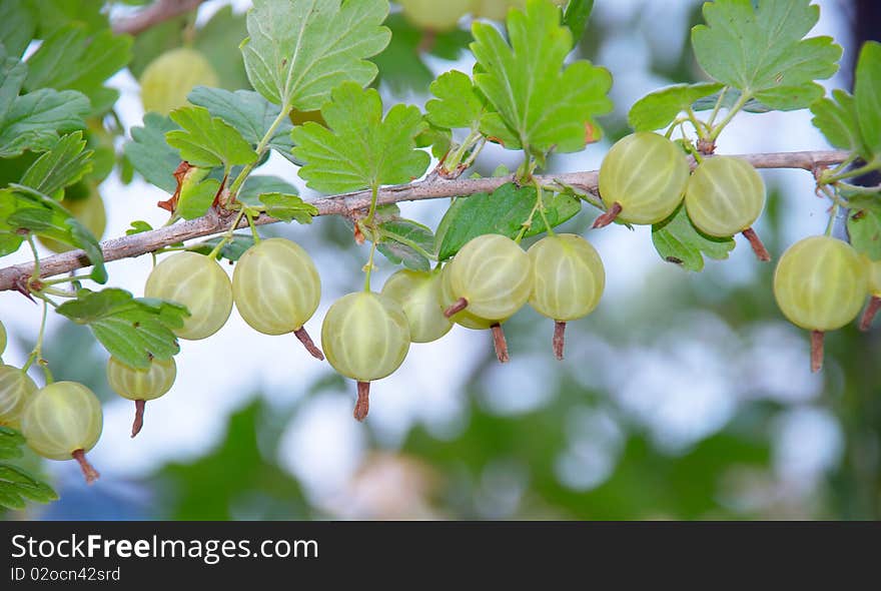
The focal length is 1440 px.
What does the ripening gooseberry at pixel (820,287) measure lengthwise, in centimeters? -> 2.5 cm
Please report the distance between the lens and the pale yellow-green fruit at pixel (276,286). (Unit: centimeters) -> 26.5 cm
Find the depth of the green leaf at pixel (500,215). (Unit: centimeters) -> 27.4 cm
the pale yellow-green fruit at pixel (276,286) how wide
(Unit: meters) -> 0.016 m
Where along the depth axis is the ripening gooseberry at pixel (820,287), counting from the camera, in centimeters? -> 26.4 cm
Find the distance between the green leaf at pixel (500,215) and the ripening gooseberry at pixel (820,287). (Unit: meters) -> 0.061 m
